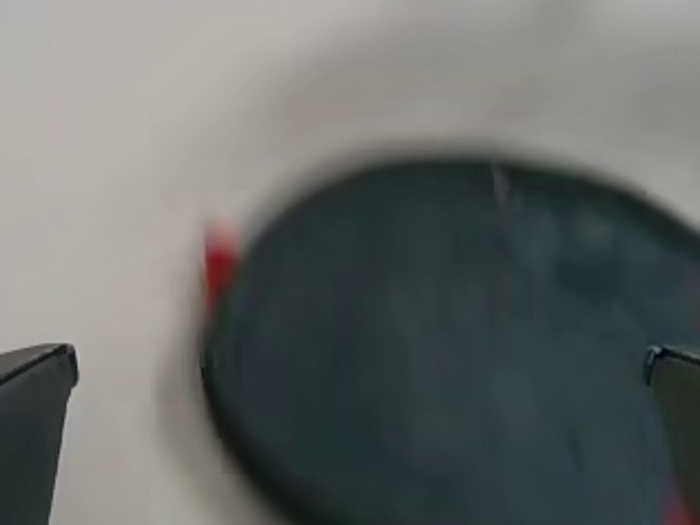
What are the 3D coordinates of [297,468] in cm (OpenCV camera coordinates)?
(-1.3, 5.2, 21.7)

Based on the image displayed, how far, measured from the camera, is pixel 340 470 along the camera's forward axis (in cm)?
21.8

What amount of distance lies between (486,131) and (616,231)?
3.27 inches

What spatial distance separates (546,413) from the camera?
0.771 feet

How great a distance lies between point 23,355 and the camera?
0.091 m

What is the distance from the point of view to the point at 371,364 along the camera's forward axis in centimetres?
24.5

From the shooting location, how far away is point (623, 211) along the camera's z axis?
296 mm

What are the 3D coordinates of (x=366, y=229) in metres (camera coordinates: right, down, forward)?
(0.005, -0.011, 0.288)

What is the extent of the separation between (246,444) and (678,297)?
0.457 feet

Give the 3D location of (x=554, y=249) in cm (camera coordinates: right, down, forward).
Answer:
(6.5, -0.4, 28.5)

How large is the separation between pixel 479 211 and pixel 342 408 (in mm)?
96

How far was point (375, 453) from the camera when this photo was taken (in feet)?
0.727

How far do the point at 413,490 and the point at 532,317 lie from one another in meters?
0.073

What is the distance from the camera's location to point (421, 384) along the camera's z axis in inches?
9.46

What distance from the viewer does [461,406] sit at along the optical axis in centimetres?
23.5

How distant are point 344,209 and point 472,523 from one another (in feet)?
0.403

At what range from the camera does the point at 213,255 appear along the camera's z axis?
0.960ft
